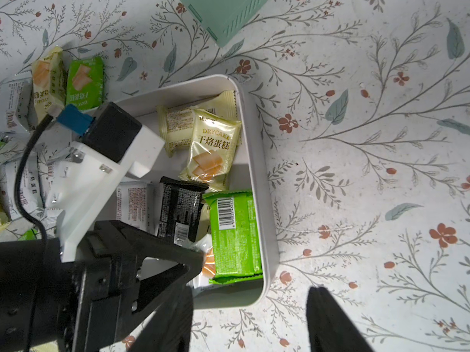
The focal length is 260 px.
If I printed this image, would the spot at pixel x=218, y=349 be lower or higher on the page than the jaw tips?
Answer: The spot at pixel x=218, y=349 is lower in the image.
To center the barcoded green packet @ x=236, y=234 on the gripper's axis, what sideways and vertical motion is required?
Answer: The gripper should go 1.5cm left and 7.8cm down.
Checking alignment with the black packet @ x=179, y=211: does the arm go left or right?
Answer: The answer is left.
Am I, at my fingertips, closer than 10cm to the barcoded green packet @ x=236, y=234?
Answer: no
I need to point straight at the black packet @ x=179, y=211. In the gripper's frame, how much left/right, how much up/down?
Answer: Shift 7.7cm left and 8.4cm down.
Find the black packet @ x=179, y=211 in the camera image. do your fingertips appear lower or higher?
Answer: In the camera image, the fingertips appear lower than the black packet @ x=179, y=211.
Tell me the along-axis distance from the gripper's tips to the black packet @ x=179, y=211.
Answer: It's 15.3cm.
